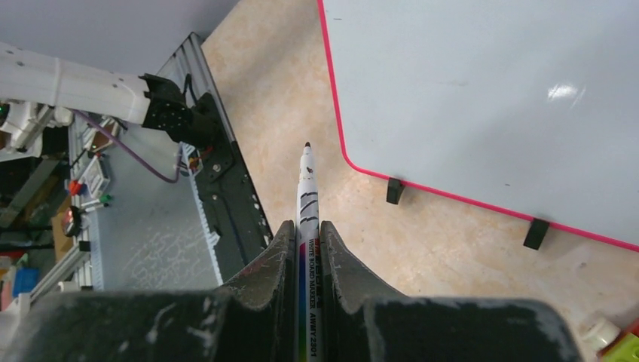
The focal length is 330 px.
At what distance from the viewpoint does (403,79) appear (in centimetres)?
29.7

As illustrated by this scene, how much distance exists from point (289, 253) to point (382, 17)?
0.246 meters

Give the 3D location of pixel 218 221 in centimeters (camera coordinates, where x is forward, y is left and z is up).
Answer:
(57.0, 17.8, -6.6)

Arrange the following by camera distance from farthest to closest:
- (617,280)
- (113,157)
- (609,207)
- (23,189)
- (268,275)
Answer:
(23,189) > (113,157) > (617,280) > (609,207) > (268,275)

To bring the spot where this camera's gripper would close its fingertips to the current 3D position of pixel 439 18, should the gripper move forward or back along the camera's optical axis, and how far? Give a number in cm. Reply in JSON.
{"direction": "forward", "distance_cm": 9.8}

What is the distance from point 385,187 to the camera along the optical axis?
0.419m

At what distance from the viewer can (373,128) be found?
1.164 feet

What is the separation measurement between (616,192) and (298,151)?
37.6cm

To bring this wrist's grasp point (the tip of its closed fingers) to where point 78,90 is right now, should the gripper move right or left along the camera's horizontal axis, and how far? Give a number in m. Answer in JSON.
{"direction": "left", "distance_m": 0.327}

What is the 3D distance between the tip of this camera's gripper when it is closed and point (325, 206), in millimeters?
314

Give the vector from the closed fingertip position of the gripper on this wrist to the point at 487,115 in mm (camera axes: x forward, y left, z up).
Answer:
(121, -144, 77)

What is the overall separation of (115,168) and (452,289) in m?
0.833

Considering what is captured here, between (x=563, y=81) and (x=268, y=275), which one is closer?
(x=268, y=275)

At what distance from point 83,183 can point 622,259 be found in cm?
107.7

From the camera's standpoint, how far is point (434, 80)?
280 millimetres

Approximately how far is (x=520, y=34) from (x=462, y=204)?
19.1 cm

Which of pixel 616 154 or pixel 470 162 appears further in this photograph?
pixel 470 162

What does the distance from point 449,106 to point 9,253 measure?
13.305ft

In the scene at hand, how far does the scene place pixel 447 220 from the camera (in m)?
0.368

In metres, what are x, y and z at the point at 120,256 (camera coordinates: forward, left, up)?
(0.718, 0.444, -0.161)

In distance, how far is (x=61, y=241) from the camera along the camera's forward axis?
2.023 meters

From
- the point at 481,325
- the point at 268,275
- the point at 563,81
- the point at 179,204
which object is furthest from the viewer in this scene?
the point at 179,204

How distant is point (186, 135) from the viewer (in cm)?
57.6

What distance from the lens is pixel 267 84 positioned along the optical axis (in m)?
0.588

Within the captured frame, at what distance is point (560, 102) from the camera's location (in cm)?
23.1

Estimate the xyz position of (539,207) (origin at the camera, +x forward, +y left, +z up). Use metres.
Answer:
(0.291, -0.198, -0.021)

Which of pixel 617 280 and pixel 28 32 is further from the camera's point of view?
pixel 28 32
